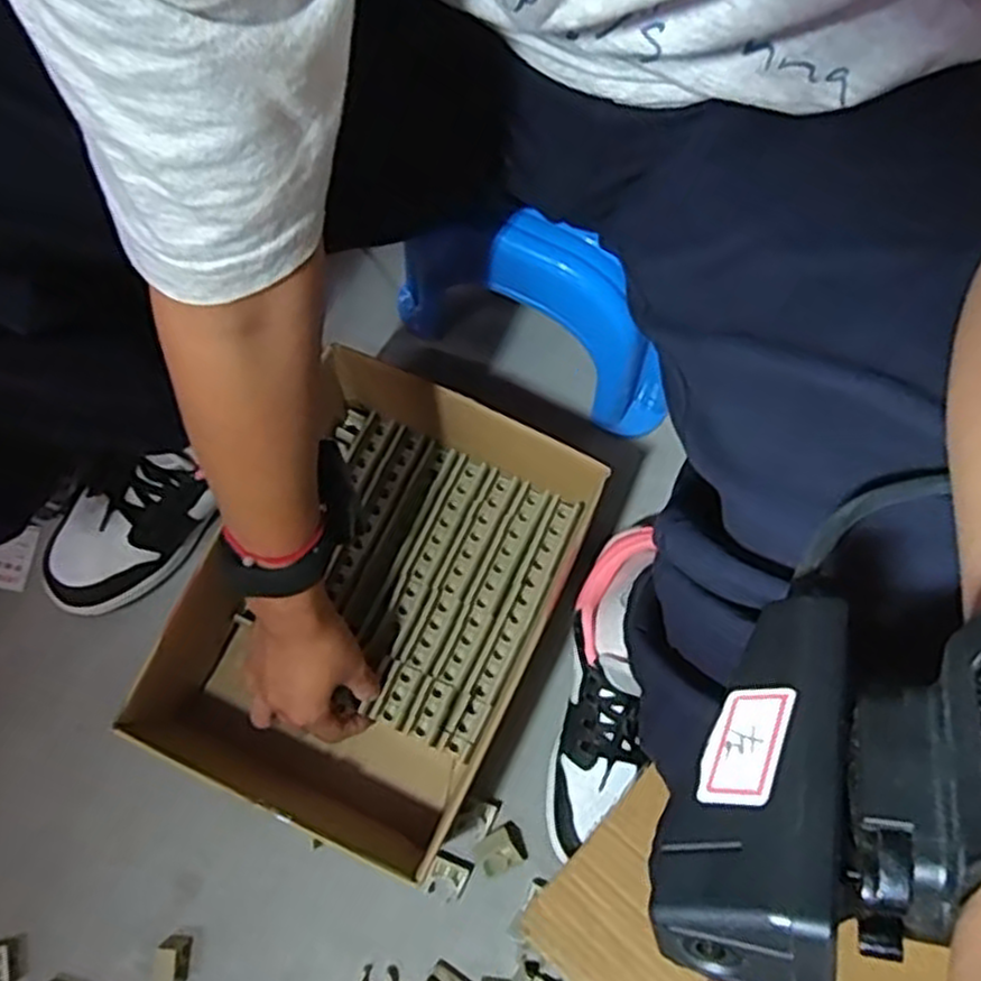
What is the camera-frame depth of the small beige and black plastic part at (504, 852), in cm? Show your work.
Edge pixels: (475, 863), (523, 837)
Physical size across the view ≈ 4.0 cm
Size in pixels = sqrt((523 - 475)^2 + (863 - 837)^2) = 55 px
Focal length ≈ 820 px
Distance from the camera = focal length * physical size / size in pixels = 820 * 4.0 / 55 = 59.6 cm
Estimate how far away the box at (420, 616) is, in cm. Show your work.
Edge pixels: (471, 397), (273, 814)
Physical size across the view ≈ 33.5 cm
Size in pixels = sqrt((471 - 273)^2 + (814 - 397)^2) = 462 px
Distance from the camera = focal length * physical size / size in pixels = 820 * 33.5 / 462 = 59.5 cm
